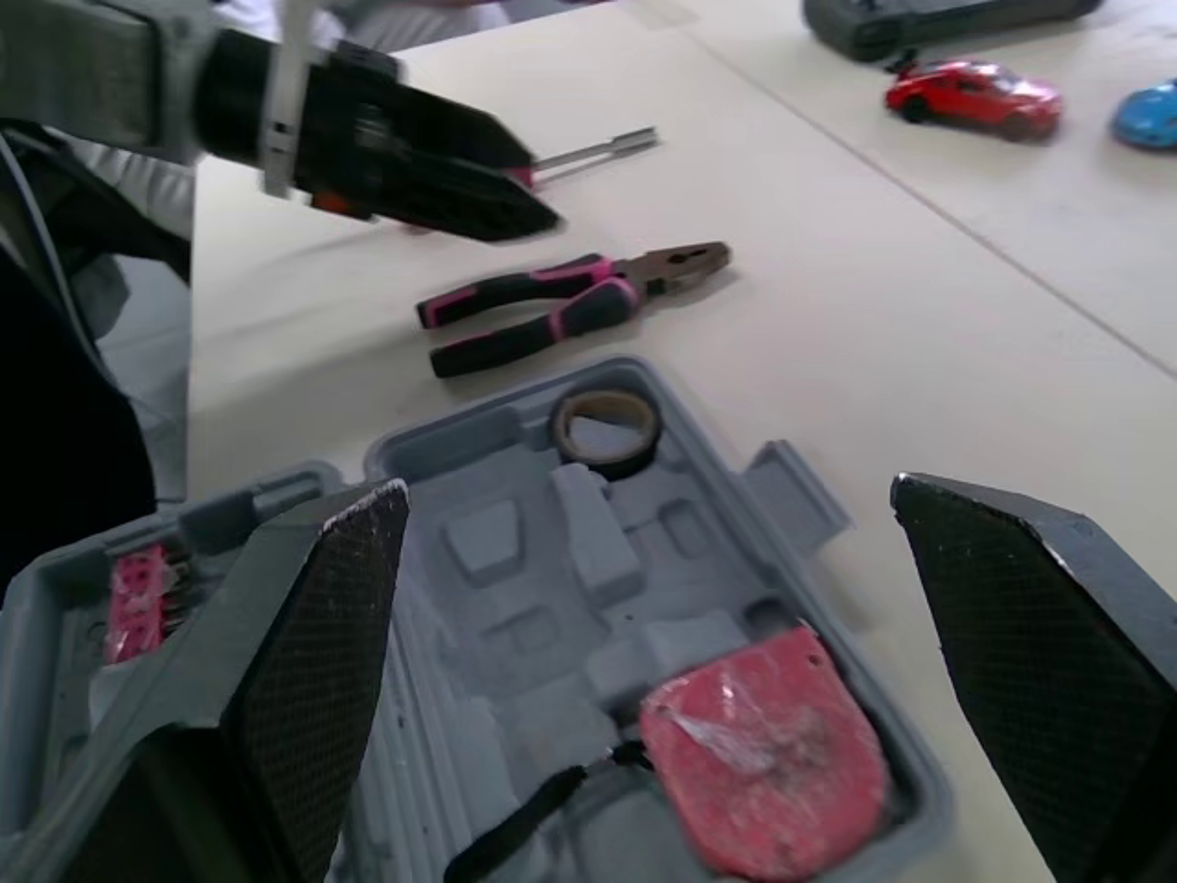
Please report the distance between the lens and the tape roll near <628, 409>. In inches, please.

11.4 inches.

Can I get the width of the tape roll near <628, 409>? In inches, please.

1.7 inches.

Of the two, the pliers near <602, 289> and the grey moulded case near <561, 589>, which one is farther back?

The pliers.

